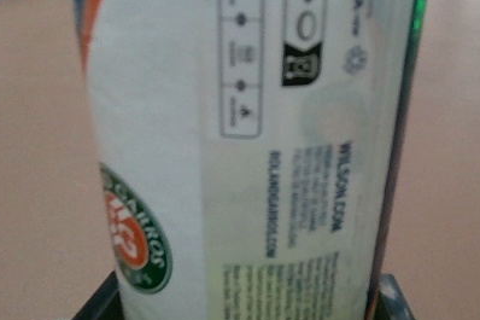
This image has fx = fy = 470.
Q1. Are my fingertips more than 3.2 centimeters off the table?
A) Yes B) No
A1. A

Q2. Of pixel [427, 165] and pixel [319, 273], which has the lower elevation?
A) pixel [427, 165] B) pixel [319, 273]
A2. A

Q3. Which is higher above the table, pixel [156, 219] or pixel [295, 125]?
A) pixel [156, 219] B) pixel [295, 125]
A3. B

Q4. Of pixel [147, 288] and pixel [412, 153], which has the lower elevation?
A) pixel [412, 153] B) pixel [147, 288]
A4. A

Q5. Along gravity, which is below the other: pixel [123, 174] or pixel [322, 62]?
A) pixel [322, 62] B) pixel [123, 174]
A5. B

